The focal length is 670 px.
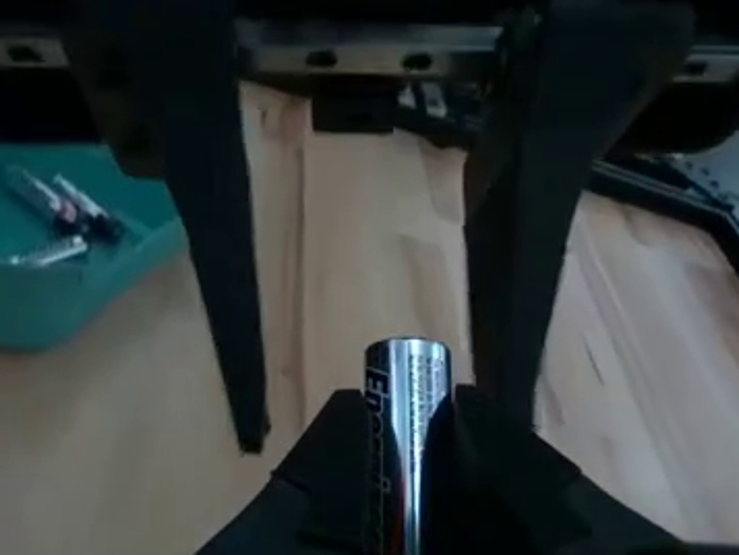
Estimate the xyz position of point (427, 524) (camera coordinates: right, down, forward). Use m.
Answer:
(0.008, 0.034, 0.091)

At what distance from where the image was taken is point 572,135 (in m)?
0.123

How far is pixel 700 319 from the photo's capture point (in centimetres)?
49.8

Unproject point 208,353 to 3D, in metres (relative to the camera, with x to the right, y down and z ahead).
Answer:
(-0.073, 0.034, 0.298)

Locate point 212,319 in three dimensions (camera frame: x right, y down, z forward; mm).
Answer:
(-26, 7, 110)

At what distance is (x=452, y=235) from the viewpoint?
0.445 metres

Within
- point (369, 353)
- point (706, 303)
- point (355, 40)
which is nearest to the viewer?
point (369, 353)

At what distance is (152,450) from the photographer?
9.97 inches

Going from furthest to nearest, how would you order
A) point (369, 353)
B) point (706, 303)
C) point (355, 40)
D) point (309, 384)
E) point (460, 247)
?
point (706, 303), point (460, 247), point (309, 384), point (355, 40), point (369, 353)

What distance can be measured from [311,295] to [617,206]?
0.334 metres

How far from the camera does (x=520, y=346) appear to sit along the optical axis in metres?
0.117

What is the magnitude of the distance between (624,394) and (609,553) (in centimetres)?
36.8

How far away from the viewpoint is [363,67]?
5.44 inches

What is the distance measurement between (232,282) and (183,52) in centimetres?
3.8

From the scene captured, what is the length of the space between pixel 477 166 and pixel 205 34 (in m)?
0.069

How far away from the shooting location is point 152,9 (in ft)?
0.349

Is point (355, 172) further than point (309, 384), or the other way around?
point (355, 172)

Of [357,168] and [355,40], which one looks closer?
[355,40]

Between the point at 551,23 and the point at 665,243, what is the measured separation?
0.497m

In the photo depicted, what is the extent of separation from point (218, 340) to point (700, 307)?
1.585ft

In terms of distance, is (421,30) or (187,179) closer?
(187,179)

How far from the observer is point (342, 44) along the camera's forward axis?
0.436 ft

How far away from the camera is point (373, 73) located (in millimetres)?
141
